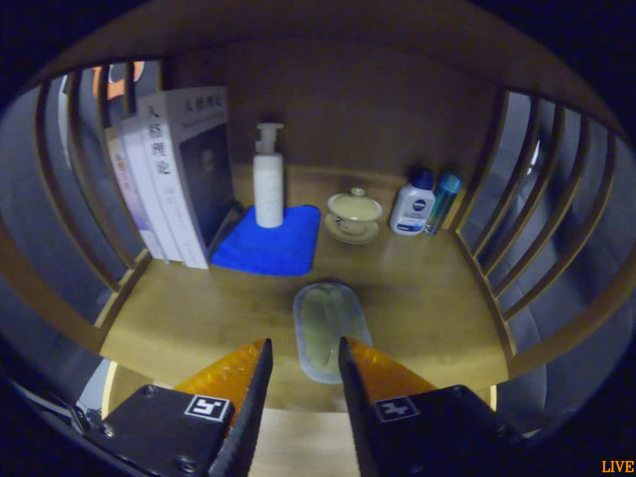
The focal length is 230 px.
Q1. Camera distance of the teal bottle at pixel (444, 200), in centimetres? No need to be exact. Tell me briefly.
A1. About 36 centimetres.

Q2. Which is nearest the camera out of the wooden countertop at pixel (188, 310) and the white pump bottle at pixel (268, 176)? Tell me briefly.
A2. The wooden countertop is closer to the camera.

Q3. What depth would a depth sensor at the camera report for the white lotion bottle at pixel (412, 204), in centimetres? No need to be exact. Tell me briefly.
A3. 35 centimetres from the camera.

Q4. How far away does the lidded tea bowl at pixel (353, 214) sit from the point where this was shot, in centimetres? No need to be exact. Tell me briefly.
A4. It's about 33 centimetres away.

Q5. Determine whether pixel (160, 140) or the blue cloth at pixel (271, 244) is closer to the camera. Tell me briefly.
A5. It's pixel (160, 140).

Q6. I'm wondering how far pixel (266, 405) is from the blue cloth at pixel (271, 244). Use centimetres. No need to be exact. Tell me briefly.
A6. I get 24 centimetres.

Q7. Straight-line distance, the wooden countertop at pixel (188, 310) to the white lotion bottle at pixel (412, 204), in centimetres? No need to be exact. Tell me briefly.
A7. It comes to 37 centimetres.

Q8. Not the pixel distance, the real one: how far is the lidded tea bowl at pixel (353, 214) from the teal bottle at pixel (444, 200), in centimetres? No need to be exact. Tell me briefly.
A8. About 18 centimetres, straight-line.

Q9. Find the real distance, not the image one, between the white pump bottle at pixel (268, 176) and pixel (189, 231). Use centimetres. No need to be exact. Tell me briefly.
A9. Looks like 14 centimetres.

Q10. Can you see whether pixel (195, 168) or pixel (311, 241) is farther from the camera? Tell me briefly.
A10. Pixel (311, 241) is the farther one.

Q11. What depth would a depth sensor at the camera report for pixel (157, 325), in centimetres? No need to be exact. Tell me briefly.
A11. 21 centimetres or so.

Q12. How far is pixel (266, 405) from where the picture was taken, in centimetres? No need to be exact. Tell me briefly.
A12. It's 16 centimetres away.

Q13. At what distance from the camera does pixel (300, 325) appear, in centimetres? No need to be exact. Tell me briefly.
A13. It's roughly 22 centimetres from the lens.

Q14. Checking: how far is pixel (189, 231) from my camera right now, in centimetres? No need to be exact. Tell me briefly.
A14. I'd estimate 25 centimetres.

